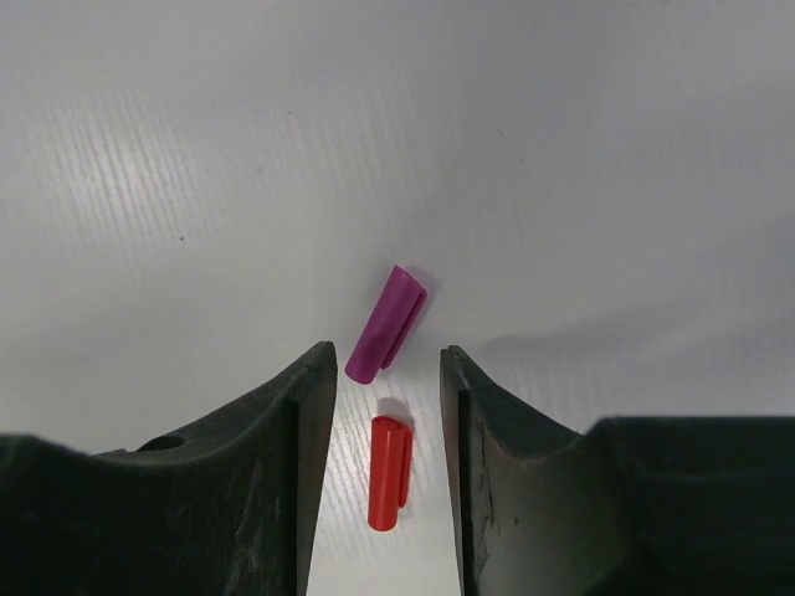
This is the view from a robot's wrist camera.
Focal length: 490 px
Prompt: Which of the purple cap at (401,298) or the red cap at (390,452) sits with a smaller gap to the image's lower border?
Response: The red cap.

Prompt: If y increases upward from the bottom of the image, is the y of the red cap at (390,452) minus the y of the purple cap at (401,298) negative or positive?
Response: Negative.

